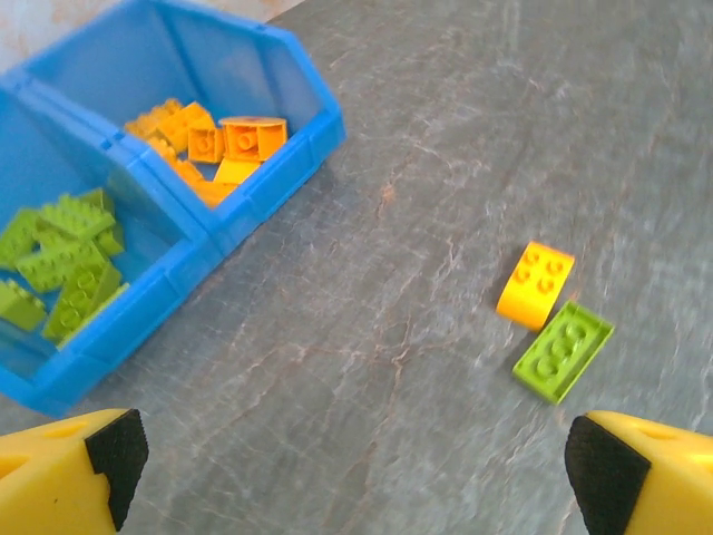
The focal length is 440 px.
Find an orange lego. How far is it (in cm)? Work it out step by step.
Position in the image: (536, 283)
Endpoints: (517, 321), (552, 250)
Size in the image = sqrt((552 - 517)^2 + (321 - 250)^2) = 79 px
Real size: about 5.6 cm
Depth = focal length * real size / size in the image = 440 * 5.6 / 79 = 31.2 cm
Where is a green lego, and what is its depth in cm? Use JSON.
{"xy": [550, 367], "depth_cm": 27.1}
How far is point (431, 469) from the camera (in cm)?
25.7
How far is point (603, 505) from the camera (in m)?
0.08
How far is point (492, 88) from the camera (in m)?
0.43
